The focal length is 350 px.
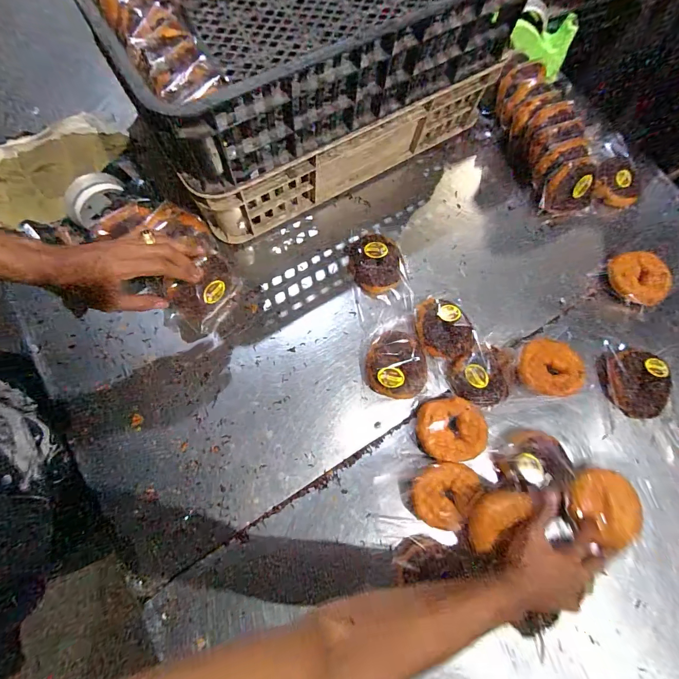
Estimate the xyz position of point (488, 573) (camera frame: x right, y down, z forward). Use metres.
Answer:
(0.185, 0.290, 0.434)

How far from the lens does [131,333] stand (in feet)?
1.854

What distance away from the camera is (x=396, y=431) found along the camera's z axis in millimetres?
552

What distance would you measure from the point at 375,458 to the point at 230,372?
0.266 metres

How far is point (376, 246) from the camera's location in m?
0.600

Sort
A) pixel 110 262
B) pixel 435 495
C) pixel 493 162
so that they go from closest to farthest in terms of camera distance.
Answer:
pixel 110 262
pixel 435 495
pixel 493 162

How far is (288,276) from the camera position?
2.016ft

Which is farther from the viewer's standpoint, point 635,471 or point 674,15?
point 674,15

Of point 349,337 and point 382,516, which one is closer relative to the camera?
point 382,516

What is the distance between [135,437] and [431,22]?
691 mm

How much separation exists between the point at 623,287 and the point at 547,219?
0.579ft

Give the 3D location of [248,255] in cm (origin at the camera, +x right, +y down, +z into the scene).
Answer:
(-16.2, -15.0, 62.6)

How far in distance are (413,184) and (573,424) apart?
509 mm

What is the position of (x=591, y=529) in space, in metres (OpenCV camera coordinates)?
(0.354, 0.267, 0.491)

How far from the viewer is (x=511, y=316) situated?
0.605 m

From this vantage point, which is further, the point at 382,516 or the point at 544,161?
the point at 544,161

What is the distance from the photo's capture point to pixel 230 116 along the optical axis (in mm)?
405

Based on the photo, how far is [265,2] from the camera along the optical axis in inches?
23.38

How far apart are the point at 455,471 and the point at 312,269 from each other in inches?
15.61

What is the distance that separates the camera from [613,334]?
0.597 m

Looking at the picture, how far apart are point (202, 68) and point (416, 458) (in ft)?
1.994

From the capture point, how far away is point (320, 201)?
64.4cm

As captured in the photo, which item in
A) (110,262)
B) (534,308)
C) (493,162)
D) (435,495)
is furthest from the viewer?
(493,162)
